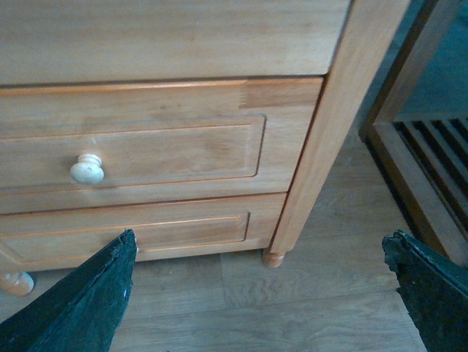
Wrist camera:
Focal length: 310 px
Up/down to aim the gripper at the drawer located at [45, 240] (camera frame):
down
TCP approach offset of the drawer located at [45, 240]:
0.190 m
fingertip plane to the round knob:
0.135 m
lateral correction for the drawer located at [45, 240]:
left
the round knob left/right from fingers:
left: 0.123 m
